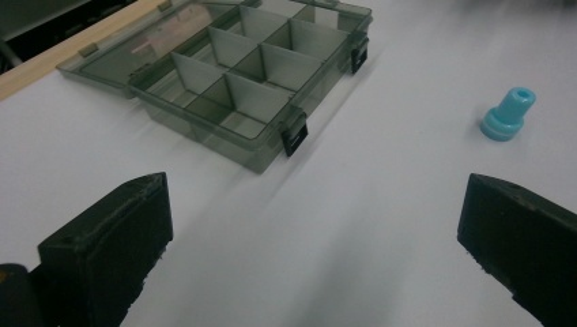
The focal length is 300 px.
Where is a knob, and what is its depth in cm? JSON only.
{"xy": [509, 115], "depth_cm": 21.9}
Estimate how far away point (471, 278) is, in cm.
17.6
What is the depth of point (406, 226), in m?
0.198
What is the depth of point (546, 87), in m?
0.270
